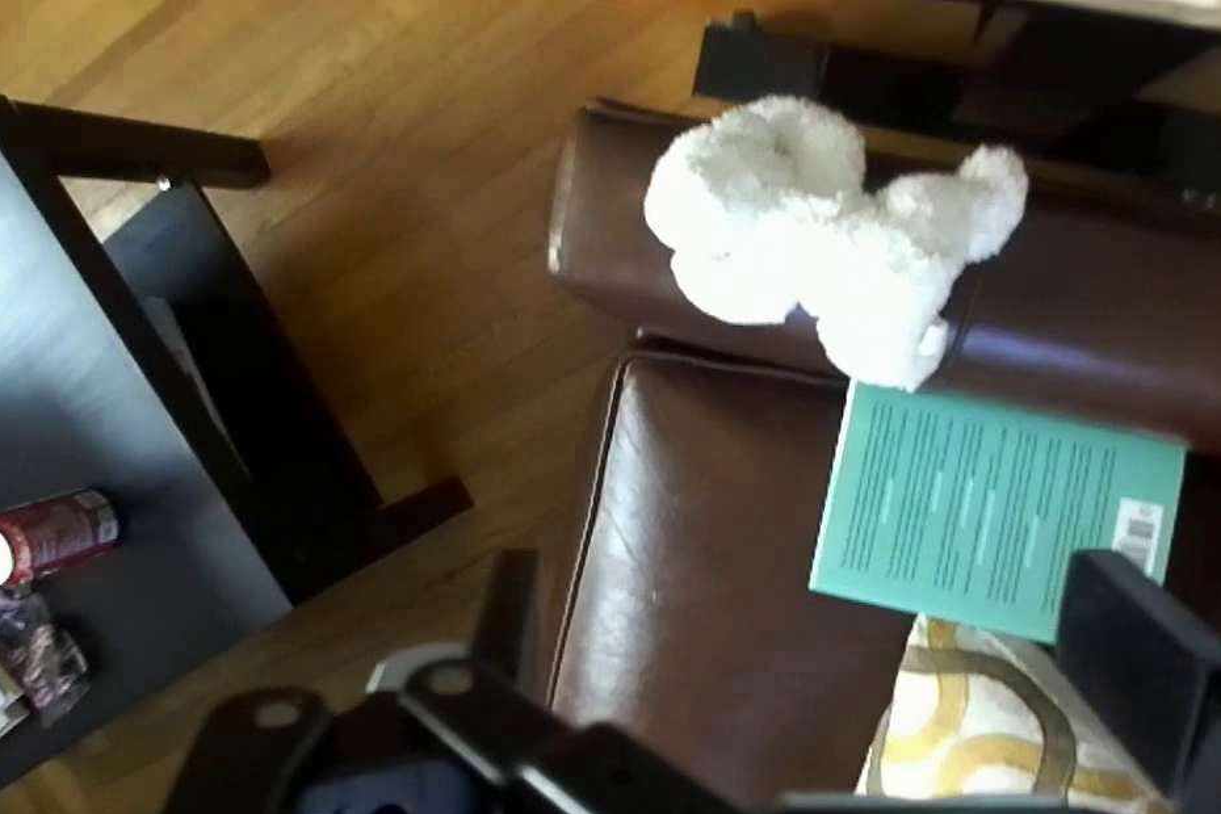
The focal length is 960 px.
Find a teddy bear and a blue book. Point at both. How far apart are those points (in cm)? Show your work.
Teddy bear: at (791, 236), depth ≈ 47.9 cm
Blue book: at (974, 514), depth ≈ 68.3 cm
Difference across the image ≈ 22.3 cm
Depth difference = 68.3 − 47.9 = 20.4 cm
Straight-line distance = √(difference across the image² + depth difference²) = √(22.3² + 20.4²) = 30.2 cm
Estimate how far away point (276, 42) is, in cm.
125.1
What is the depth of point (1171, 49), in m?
0.493
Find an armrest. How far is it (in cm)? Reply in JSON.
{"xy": [1211, 330], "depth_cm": 50.8}
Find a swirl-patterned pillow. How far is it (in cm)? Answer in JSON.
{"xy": [974, 735], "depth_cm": 64.8}
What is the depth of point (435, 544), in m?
1.366
